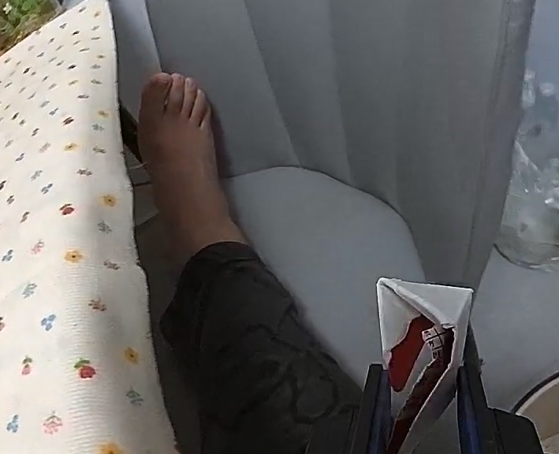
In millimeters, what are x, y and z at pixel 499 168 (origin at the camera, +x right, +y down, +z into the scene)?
(146, -41, 301)

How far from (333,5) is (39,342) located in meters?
0.399

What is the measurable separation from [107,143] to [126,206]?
0.176ft

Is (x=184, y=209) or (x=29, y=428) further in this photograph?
(x=184, y=209)

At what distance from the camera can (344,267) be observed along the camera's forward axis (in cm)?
50.5

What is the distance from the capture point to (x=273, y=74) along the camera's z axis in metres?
0.550

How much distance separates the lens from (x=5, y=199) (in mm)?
248

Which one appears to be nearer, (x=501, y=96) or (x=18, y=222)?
(x=18, y=222)

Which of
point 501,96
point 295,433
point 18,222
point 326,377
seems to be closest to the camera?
point 18,222

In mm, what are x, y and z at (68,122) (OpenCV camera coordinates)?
(-136, -64, 280)

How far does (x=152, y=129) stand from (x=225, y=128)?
11.2 cm

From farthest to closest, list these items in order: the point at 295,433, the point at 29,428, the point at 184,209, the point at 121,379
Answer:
the point at 184,209
the point at 295,433
the point at 121,379
the point at 29,428

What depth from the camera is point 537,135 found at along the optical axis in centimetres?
85.2

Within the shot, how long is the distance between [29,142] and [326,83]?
327 millimetres

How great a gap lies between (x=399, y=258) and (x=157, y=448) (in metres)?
0.376

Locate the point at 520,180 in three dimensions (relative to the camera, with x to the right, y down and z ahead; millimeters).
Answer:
(420, -88, 776)

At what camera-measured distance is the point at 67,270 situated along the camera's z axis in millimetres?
192

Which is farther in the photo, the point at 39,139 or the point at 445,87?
the point at 445,87

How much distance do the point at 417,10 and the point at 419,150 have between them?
121 millimetres

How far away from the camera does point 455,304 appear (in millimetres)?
110

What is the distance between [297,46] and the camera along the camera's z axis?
1.650ft

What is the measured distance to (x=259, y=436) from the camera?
31.5 centimetres

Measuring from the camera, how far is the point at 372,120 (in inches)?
18.65
